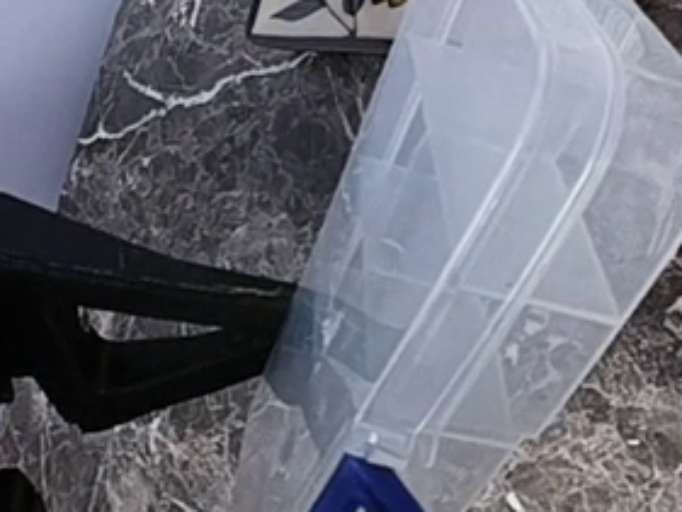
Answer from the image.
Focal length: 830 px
Give me the depth of the spot at (234, 166). 16.7 inches.
How far does the camera sit from the spot at (627, 452)? 9.1 inches.
Estimate the real-world distance between the spot at (355, 498) and the spot at (627, 452). 6.3 inches.
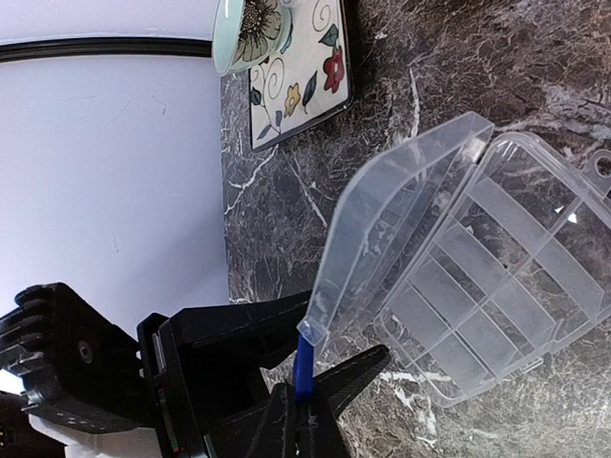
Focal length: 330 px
Give me the depth of the spot at (444, 351). 6.2 inches.
How far does the camera sit from the spot at (387, 53)? 7.4 inches.
Estimate the real-world distance between the spot at (174, 269) and the spot at (35, 52). 22.0 inches.
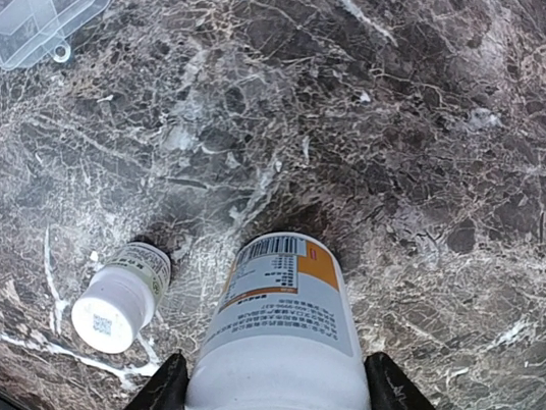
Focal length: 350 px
Give me the depth of the spot at (355, 266). 6.0 inches.
How far does the camera sit from the spot at (466, 90)? 5.0 inches.
Estimate the real-world distance between the spot at (466, 90) and the spot at (321, 47). 2.5 inches.
